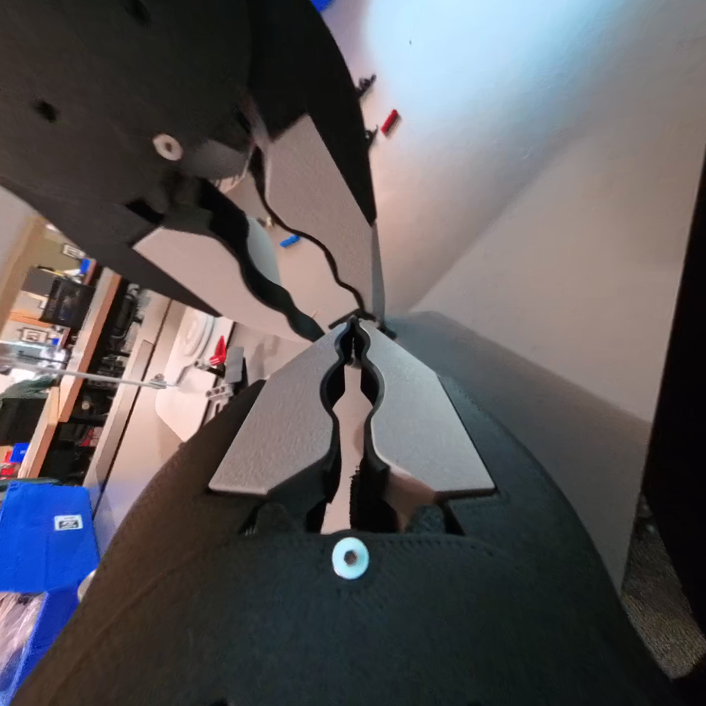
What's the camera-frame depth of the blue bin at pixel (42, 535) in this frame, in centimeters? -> 39.5cm
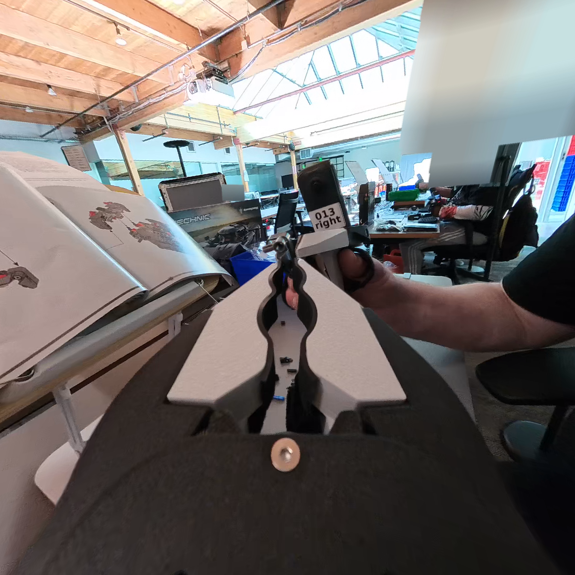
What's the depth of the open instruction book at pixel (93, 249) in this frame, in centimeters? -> 24.5cm
